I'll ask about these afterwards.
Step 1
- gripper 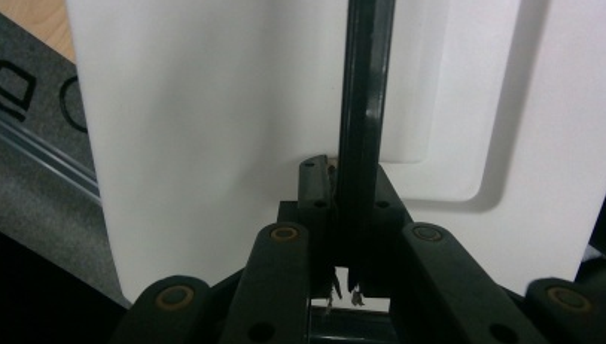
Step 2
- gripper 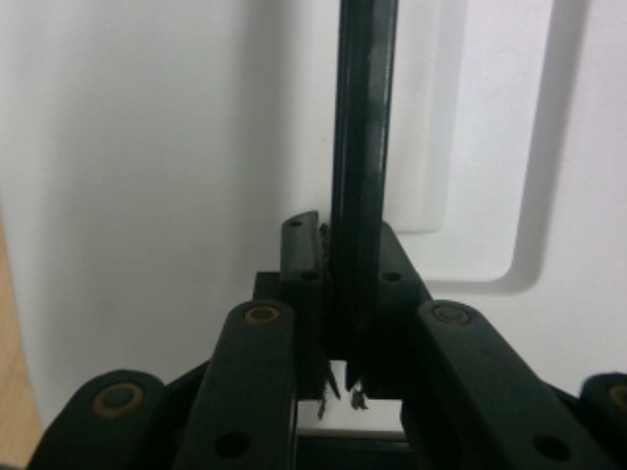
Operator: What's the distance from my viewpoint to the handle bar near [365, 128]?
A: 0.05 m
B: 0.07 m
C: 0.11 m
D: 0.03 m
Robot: B
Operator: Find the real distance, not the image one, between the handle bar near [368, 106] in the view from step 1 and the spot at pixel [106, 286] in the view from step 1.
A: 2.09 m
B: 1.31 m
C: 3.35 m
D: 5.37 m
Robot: B
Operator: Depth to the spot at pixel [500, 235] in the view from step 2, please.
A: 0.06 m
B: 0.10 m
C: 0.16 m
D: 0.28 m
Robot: C
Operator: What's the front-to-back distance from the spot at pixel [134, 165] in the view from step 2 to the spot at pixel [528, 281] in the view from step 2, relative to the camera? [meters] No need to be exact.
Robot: 0.02 m
